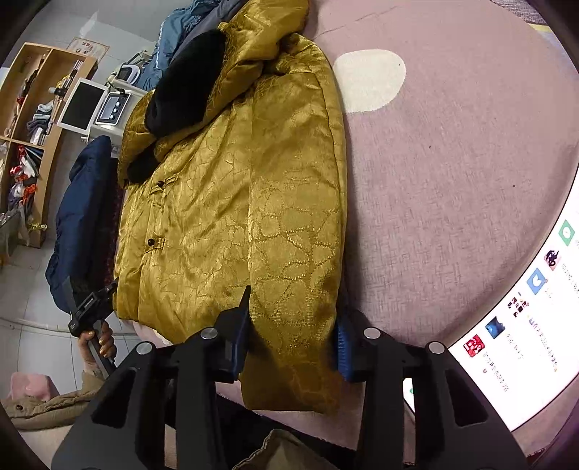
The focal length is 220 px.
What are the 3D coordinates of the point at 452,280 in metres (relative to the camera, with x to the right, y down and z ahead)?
(0.071, 0.019, 0.076)

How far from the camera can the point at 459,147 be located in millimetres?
78

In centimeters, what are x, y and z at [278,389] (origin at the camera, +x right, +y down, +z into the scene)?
(-0.6, 7.8, 9.5)

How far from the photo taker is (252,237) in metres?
0.11

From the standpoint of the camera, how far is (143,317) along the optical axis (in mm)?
239

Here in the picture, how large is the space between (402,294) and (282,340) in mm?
59

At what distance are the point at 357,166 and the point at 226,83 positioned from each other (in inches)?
6.16

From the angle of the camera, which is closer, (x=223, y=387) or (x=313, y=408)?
(x=313, y=408)

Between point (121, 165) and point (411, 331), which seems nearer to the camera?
point (411, 331)

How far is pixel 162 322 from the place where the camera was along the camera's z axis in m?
0.20

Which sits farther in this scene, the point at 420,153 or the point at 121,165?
the point at 121,165

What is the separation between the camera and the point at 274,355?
95mm

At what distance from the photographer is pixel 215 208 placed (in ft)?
0.58

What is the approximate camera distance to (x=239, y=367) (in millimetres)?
70

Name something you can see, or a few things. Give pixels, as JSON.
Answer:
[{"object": "dark blue garment", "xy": [83, 224]}, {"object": "lit phone screen", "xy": [521, 318]}]

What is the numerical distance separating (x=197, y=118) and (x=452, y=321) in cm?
28.6

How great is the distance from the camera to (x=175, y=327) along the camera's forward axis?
181 mm

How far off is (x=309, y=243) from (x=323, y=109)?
0.271ft
